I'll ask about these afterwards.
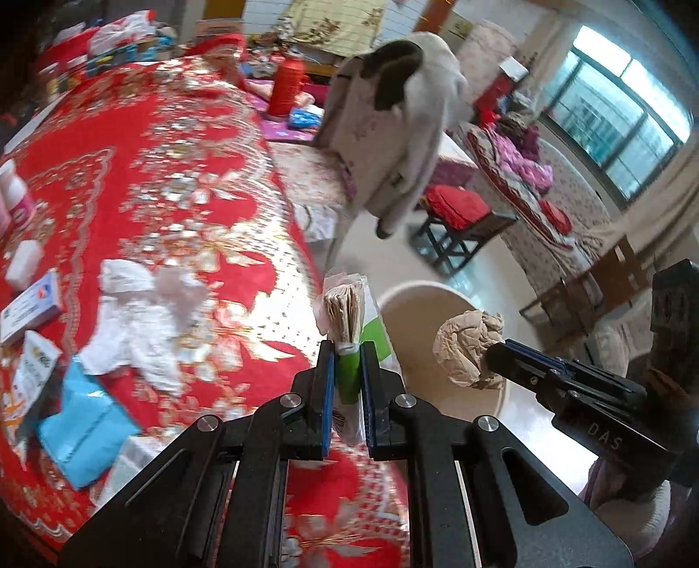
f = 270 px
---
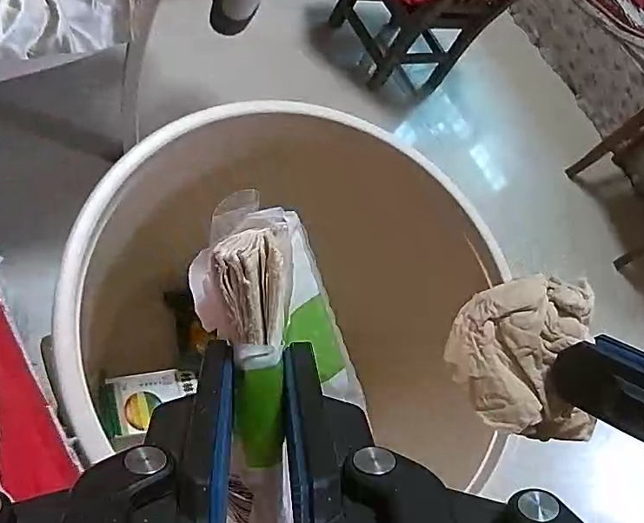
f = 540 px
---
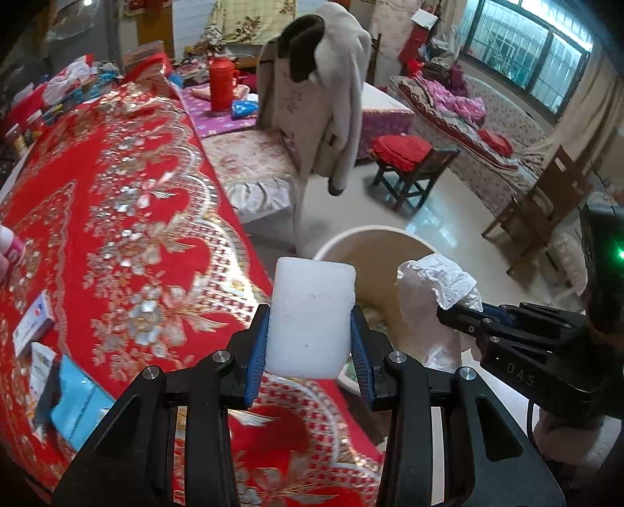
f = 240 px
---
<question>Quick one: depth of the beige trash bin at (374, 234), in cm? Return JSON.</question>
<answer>{"answer_cm": 37.6}</answer>
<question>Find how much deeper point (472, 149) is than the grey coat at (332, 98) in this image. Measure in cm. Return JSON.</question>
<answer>{"answer_cm": 104.3}</answer>
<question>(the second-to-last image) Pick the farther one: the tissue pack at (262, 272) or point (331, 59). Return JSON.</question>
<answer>{"answer": "point (331, 59)"}</answer>
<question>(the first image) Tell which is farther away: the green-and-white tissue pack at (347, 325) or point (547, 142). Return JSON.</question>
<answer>{"answer": "point (547, 142)"}</answer>
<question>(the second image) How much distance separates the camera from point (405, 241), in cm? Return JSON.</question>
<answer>{"answer_cm": 36.7}</answer>
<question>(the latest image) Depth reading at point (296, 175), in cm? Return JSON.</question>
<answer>{"answer_cm": 79.8}</answer>
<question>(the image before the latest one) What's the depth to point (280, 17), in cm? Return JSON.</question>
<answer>{"answer_cm": 137.0}</answer>
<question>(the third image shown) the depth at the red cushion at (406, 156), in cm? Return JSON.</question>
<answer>{"answer_cm": 115.4}</answer>
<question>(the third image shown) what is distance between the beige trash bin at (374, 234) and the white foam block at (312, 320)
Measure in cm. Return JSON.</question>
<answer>{"answer_cm": 29.8}</answer>
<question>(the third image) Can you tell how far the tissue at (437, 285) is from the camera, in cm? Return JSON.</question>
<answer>{"answer_cm": 13.4}</answer>
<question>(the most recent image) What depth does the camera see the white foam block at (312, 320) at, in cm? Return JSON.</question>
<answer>{"answer_cm": 10.5}</answer>
